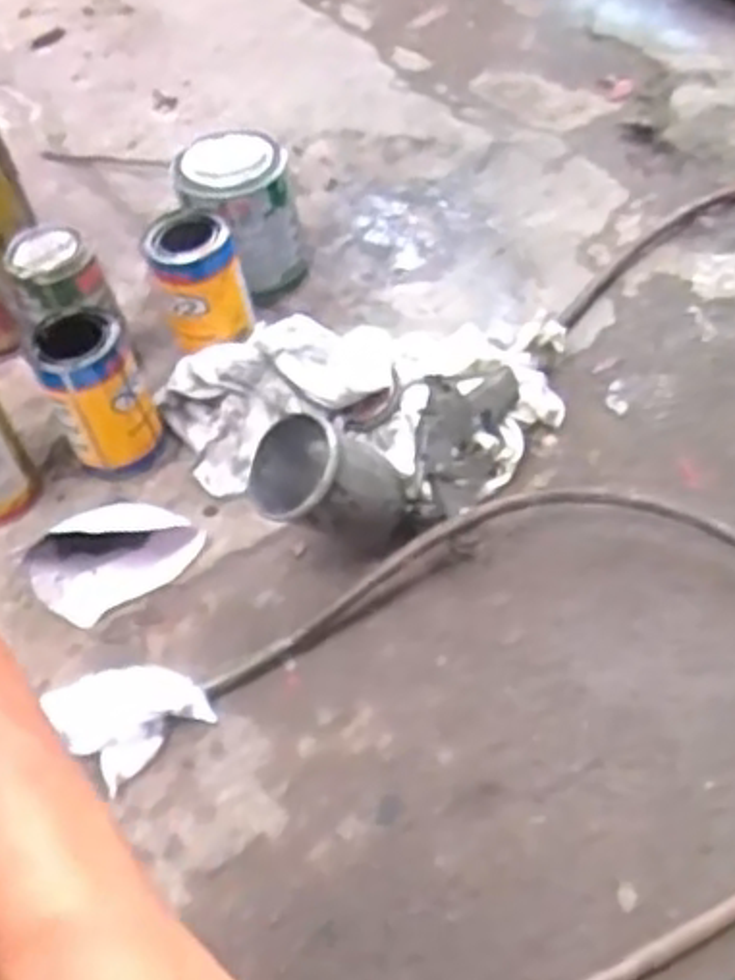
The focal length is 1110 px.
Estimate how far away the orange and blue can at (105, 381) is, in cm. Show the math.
Edges: (63, 314), (130, 472)
Physical size: about 13.9 cm
Size in pixels = sqrt((130 - 63)^2 + (472 - 314)^2) = 172 px
Depth = focal length * physical size / size in pixels = 1110 * 13.9 / 172 = 89.7 cm
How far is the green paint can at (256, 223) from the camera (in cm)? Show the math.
Edges: (200, 137), (306, 276)
Physical size: about 16.4 cm
Size in pixels = sqrt((306 - 200)^2 + (276 - 137)^2) = 175 px
Depth = focal length * physical size / size in pixels = 1110 * 16.4 / 175 = 104.0 cm
